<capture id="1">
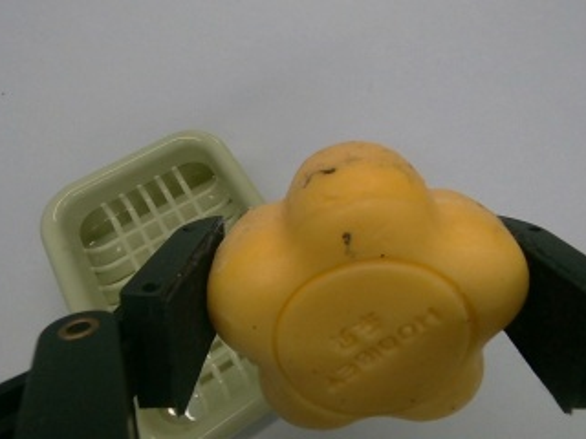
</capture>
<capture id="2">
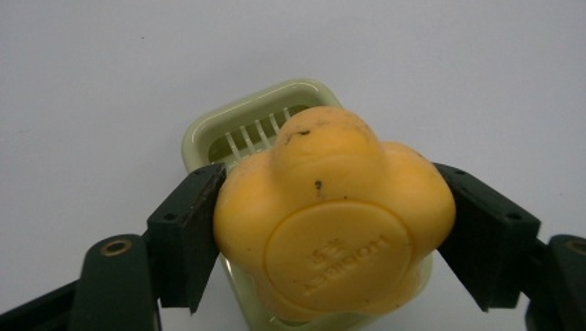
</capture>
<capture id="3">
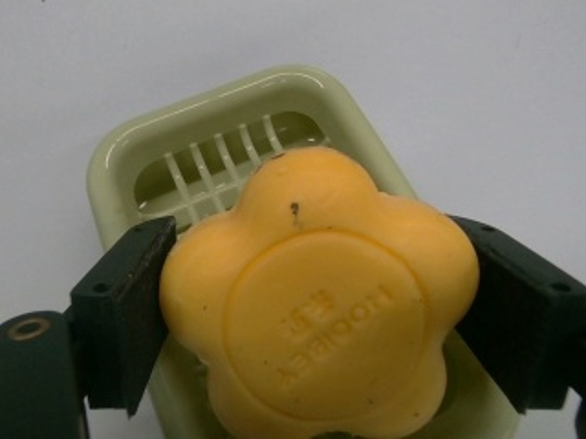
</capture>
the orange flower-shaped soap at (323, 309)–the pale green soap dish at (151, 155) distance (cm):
8.1
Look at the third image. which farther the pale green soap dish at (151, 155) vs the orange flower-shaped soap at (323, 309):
pale green soap dish
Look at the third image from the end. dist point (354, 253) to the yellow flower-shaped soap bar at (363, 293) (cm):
0.7
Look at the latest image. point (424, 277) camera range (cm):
6.7
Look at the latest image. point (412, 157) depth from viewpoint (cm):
15.3
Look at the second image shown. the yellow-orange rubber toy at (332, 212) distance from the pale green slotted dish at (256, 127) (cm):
10.9
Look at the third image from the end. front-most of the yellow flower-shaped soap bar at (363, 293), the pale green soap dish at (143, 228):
yellow flower-shaped soap bar
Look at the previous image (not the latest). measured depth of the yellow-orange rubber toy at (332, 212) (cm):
6.5
